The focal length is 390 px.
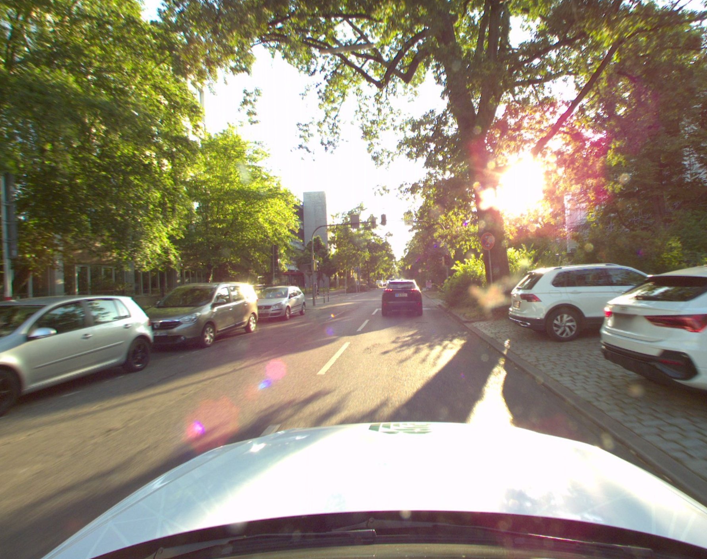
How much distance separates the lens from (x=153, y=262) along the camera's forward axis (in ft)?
44.7

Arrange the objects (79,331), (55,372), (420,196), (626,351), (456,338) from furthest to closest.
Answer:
(420,196) > (456,338) > (79,331) > (55,372) > (626,351)

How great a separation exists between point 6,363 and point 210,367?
293 cm

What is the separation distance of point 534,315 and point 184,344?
8.23 meters

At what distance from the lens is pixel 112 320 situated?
291 inches

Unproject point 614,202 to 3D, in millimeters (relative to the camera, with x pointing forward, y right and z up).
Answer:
(25808, 18821, 5481)

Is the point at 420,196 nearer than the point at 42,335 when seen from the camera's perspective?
No

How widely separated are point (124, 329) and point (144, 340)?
774 mm

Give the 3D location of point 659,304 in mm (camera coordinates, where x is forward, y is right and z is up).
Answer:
(3821, 3308, -272)

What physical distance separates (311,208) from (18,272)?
67.7m

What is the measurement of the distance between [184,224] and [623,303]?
13212 mm

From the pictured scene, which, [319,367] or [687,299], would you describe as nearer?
[687,299]

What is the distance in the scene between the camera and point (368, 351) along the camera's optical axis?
8.45 m

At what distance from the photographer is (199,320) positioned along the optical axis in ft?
33.4

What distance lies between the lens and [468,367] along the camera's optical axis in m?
6.55

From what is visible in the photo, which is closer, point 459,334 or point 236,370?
point 236,370

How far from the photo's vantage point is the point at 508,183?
10.6 meters

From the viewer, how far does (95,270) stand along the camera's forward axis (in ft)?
81.3

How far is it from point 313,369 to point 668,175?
28328mm

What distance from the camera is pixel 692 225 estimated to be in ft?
62.6

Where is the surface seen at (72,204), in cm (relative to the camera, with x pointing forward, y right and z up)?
(1089, -720, 191)

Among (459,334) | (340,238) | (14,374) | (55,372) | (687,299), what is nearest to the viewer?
(687,299)

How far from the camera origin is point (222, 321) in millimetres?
11124
